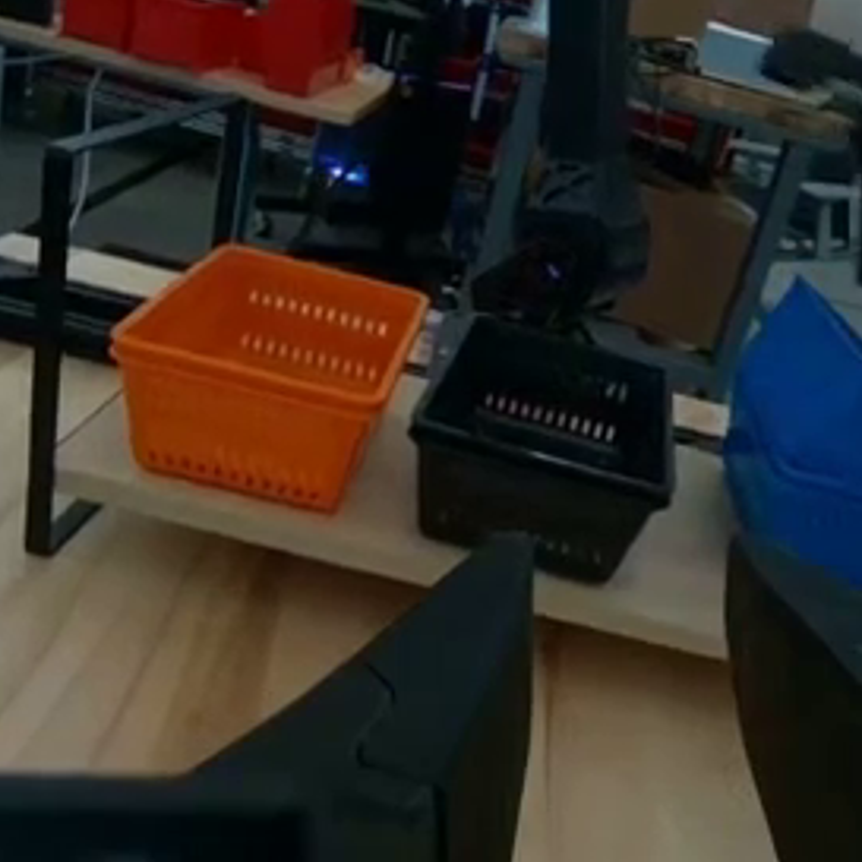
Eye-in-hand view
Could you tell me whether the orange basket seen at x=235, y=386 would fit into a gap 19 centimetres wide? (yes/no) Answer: Yes
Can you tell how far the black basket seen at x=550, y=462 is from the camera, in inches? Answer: 16.7 inches
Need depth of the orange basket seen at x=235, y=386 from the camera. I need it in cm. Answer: 41.5 centimetres
